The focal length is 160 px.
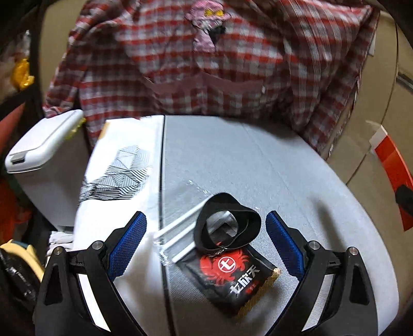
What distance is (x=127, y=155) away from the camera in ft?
0.773

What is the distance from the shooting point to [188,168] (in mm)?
238

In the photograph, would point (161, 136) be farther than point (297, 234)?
Yes

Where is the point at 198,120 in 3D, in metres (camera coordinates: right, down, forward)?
(-0.021, -0.118, 0.379)

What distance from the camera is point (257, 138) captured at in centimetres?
35.2

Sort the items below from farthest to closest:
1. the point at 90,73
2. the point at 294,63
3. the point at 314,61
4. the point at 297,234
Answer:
the point at 90,73
the point at 294,63
the point at 314,61
the point at 297,234

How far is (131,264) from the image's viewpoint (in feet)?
0.391

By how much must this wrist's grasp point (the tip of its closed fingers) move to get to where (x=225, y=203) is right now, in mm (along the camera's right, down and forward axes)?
(18, -2, 19)

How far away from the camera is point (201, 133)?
32.7cm

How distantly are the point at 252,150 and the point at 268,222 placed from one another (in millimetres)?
223

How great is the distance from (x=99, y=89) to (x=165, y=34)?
22.6 cm

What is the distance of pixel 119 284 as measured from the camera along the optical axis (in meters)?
0.100

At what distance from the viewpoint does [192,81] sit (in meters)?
0.348

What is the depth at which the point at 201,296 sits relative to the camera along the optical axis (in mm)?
107

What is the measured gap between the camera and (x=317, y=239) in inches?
6.42

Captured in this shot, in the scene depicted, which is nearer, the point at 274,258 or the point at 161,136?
the point at 274,258

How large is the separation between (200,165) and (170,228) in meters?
0.118

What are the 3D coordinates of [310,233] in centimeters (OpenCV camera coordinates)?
(14.0, 8.8, 17.1)

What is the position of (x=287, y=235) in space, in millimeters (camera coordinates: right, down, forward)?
(46, 38, 77)

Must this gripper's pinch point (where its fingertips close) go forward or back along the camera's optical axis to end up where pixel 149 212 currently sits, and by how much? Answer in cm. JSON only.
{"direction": "forward", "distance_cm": 3.7}

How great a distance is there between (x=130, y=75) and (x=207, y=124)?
10.09 inches

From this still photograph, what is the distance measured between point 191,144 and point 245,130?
15.7 cm

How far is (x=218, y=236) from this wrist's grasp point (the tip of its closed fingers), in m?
0.047

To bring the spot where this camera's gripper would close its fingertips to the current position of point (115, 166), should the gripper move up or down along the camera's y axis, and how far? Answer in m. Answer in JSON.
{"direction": "up", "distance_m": 0.038}

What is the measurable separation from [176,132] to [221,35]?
0.250m

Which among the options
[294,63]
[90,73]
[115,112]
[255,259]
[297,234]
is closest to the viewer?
[297,234]

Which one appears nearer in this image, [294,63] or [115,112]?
[294,63]
